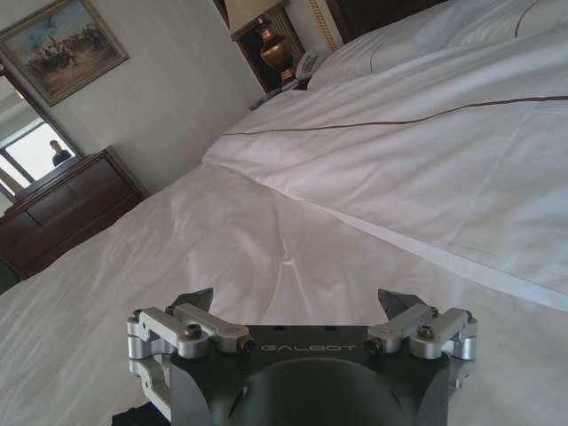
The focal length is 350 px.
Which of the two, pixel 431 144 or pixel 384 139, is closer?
pixel 431 144

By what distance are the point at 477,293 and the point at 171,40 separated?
3.455 m

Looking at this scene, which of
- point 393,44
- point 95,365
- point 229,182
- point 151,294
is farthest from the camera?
point 393,44

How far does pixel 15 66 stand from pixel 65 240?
1.453 m

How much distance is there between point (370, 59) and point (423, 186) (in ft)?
3.308

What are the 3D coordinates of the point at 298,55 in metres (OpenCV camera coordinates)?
(0.122, -1.076, 2.316)

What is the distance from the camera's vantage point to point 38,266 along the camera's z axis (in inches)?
107.48

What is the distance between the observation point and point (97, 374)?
560 millimetres

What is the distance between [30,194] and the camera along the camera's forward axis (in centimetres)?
268.0

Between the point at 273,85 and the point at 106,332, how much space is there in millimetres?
3122

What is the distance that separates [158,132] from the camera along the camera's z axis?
10.698 ft

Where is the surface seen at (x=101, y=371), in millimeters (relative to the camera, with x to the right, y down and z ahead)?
(-291, 253, 562)

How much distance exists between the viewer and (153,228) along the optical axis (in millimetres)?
1077

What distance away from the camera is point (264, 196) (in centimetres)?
85.0

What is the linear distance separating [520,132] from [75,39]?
11.354 feet

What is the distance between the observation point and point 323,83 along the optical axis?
154.8 centimetres

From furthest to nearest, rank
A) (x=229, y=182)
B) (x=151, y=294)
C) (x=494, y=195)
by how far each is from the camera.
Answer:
(x=229, y=182) > (x=151, y=294) > (x=494, y=195)

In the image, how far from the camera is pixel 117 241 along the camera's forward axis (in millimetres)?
1162

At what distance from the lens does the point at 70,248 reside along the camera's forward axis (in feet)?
9.135

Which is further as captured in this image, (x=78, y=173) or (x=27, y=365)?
(x=78, y=173)

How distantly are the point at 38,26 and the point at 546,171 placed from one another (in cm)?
358.4

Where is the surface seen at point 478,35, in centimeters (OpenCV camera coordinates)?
(46.5, -42.5, 80.8)

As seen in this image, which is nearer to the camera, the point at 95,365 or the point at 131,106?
the point at 95,365
